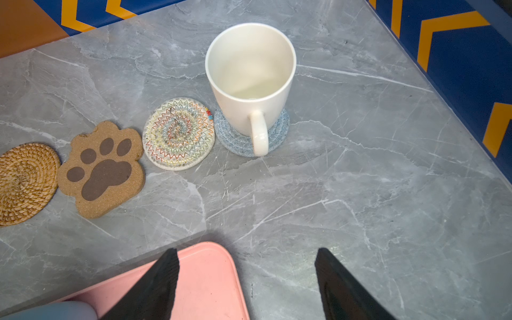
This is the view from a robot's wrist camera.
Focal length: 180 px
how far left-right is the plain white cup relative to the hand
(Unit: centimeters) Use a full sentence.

To line the gripper up with the plain white cup, it needs to move 0.5 cm right.

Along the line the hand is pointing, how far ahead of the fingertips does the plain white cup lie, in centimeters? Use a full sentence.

For the fingertips to be even with the plain white cup, the arm must advance 16.2 cm.

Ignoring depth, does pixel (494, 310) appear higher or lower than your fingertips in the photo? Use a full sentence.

Pixel (494, 310) is lower in the photo.

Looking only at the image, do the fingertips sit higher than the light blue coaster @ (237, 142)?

No.

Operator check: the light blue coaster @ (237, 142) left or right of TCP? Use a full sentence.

Horizontally, the light blue coaster is offset from the gripper to the left.

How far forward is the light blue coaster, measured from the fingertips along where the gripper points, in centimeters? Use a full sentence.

Only counting the approach direction, the light blue coaster is forward of the fingertip plane by 16.7 cm.

